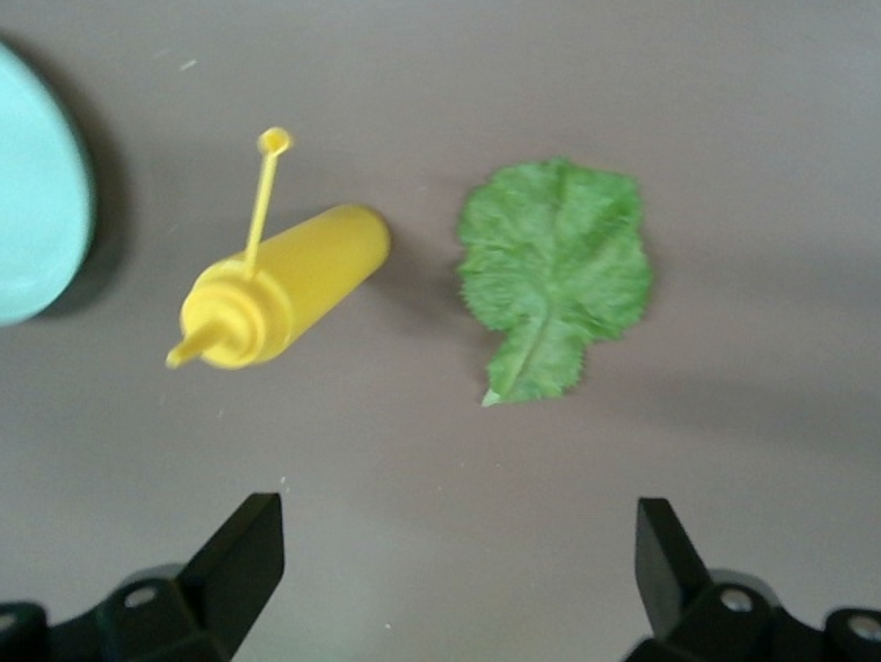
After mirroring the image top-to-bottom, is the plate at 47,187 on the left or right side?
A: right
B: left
B
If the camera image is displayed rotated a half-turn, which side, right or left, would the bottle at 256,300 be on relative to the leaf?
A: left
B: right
B
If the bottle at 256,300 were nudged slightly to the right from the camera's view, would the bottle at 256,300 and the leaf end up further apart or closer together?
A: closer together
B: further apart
A
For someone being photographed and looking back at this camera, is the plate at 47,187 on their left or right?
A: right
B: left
A
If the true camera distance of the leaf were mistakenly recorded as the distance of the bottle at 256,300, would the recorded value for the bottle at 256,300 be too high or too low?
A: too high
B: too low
A
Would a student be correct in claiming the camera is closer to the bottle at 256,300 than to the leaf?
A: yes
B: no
A
